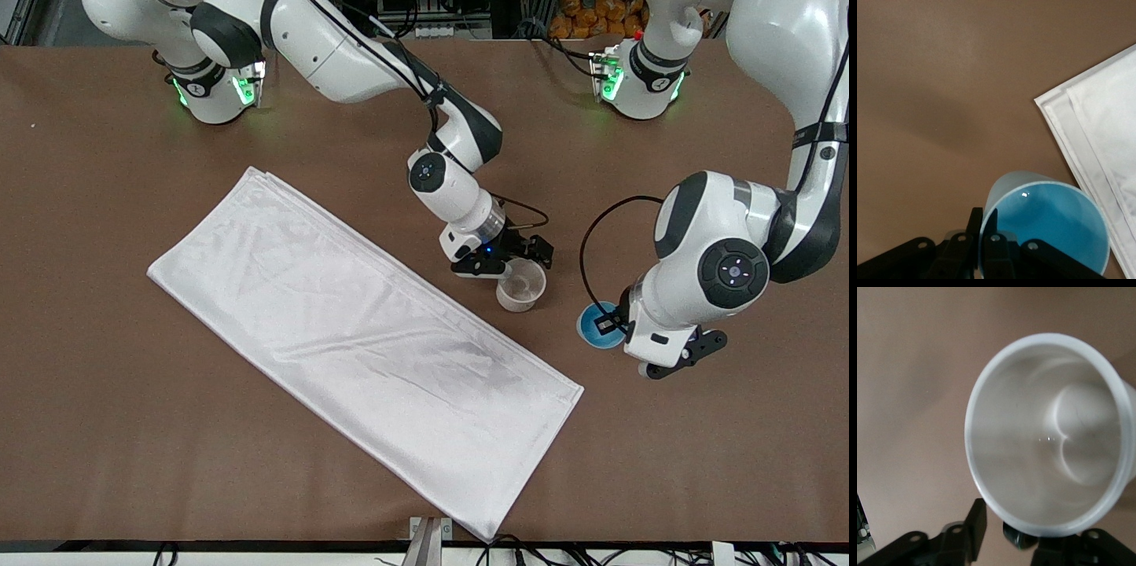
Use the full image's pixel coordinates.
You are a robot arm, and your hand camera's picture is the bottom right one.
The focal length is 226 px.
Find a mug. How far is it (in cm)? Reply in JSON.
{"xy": [1053, 433], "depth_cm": 18.0}
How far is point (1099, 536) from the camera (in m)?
0.106
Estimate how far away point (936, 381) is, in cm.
31.6
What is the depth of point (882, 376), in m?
0.424
